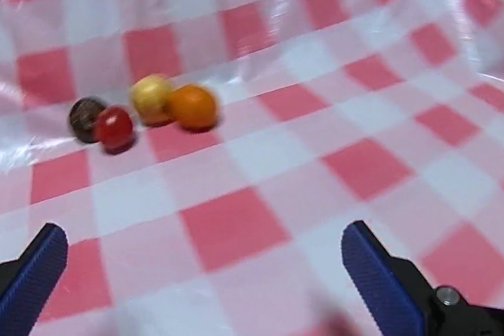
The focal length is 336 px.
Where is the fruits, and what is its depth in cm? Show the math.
Location: (147, 112)
Edges: (152, 74), (152, 126)
Span in the image = 126 - 74 = 52 px
Physical span ≈ 4.7 cm
Distance = focal length * physical span / span in the image = 336 * 4.7 / 52 = 30.4 cm
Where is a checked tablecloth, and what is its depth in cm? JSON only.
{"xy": [262, 156], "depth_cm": 25.7}
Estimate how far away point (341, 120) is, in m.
0.28
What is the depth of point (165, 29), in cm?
32.7
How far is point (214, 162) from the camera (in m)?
0.26
